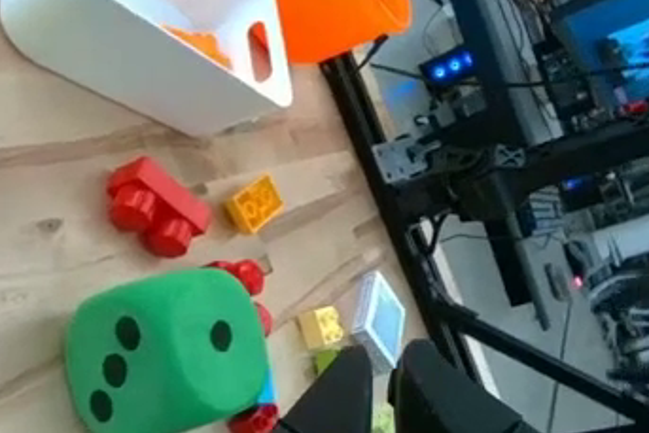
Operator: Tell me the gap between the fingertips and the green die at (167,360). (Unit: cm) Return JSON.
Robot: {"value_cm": 19.9}
